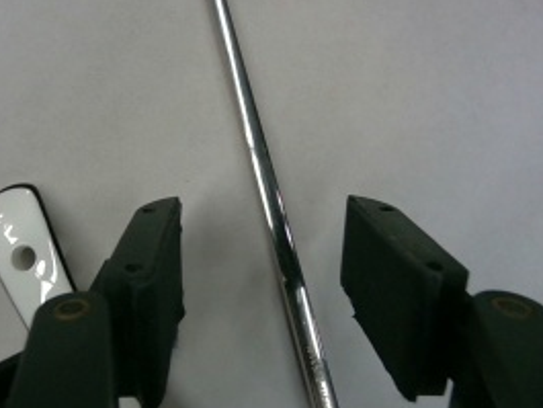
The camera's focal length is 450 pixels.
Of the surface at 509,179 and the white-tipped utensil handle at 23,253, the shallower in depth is the white-tipped utensil handle at 23,253.
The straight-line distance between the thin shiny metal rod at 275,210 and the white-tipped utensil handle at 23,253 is 7 cm.
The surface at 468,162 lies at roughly 14 cm from the camera.
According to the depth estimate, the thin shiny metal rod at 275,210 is 13 cm from the camera.
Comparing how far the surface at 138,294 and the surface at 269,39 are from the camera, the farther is the surface at 269,39.
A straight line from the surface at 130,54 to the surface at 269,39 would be 4 cm long.
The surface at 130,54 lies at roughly 12 cm from the camera.
